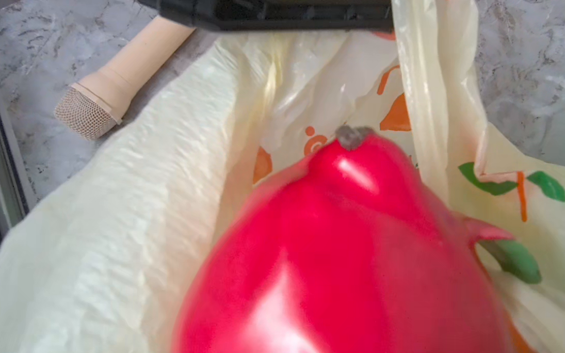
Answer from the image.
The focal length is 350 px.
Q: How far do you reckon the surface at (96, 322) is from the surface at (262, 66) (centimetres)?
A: 8.2 centimetres
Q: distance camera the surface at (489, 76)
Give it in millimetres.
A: 333 millimetres
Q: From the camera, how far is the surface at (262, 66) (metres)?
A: 0.121 metres
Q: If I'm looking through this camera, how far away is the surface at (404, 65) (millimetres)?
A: 112 millimetres
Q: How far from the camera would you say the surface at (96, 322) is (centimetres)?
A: 9.8 centimetres
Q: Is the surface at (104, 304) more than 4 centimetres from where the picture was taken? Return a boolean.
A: True
